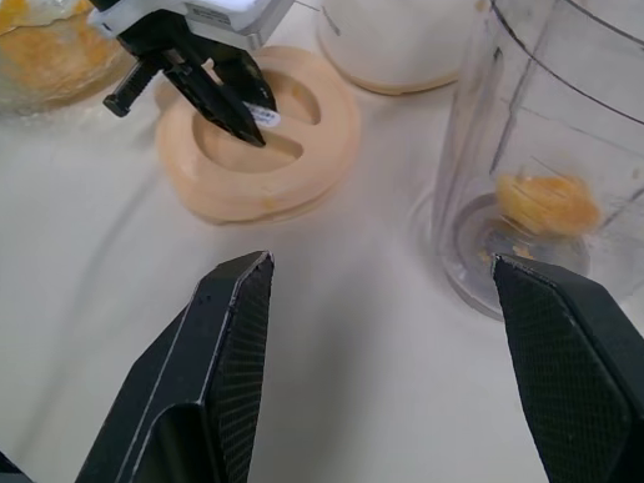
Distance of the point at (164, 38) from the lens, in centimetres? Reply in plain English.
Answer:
23.5 centimetres or so.
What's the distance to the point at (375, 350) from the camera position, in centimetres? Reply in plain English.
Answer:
About 26.2 centimetres.
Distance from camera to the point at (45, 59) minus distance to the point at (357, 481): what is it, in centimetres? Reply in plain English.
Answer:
Approximately 8.2 centimetres.
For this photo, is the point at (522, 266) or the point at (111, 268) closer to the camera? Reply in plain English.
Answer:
The point at (522, 266) is closer.
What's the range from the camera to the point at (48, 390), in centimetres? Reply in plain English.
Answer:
Somewhere near 24.1 centimetres.
